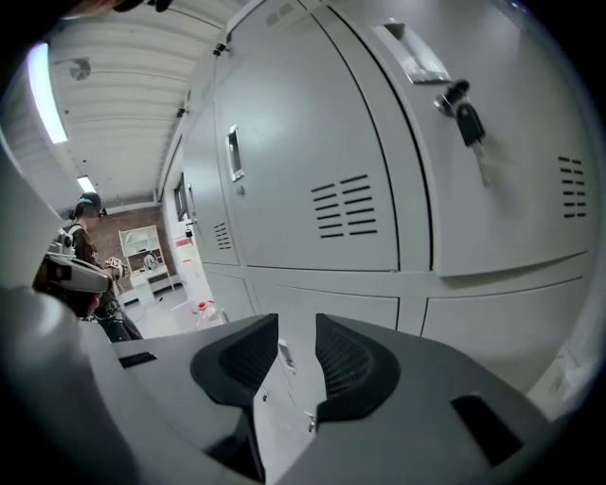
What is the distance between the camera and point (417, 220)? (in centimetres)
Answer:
11.3 cm
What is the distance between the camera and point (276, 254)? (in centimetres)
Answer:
22.6 cm
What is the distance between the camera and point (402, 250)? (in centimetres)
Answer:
12.6 cm
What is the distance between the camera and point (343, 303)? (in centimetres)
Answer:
17.9 cm
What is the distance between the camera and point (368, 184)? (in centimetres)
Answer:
13.0 cm
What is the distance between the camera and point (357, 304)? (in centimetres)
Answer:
16.7 cm
